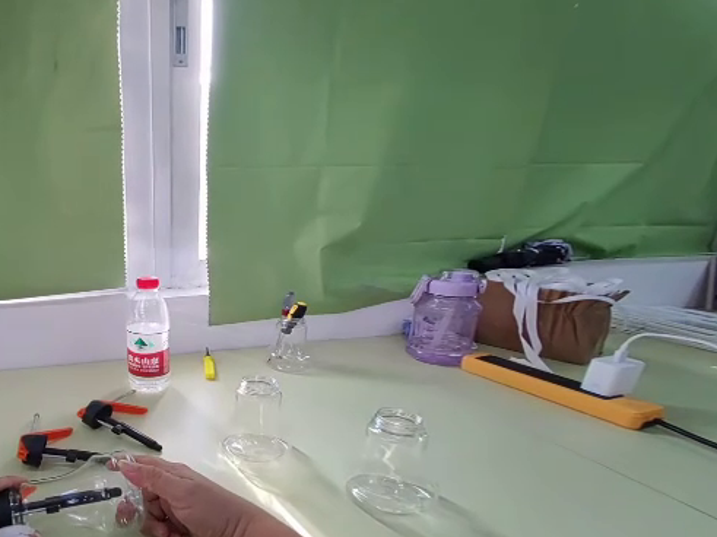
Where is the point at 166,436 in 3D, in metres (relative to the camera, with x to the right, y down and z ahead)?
(-0.213, 0.277, 0.538)

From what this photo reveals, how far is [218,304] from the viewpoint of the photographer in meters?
0.827

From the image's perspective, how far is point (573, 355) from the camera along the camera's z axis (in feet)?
3.412

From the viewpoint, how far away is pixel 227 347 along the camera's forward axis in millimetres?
847

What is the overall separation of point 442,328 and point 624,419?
26.3cm

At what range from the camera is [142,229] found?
30.92 inches

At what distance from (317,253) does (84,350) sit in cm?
48.8

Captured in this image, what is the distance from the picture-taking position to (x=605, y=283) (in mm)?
1045

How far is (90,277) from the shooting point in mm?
660

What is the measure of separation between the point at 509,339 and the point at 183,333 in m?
0.555

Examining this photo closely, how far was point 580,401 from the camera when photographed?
795 mm

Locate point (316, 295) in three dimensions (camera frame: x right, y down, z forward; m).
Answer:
(-0.072, 0.067, 0.940)

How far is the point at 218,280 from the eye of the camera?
2.693 feet

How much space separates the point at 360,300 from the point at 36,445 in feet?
2.296

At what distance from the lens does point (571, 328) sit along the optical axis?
103.0 cm

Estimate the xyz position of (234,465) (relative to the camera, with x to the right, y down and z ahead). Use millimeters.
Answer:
(-120, 287, 503)

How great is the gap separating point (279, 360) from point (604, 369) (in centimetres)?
40.7
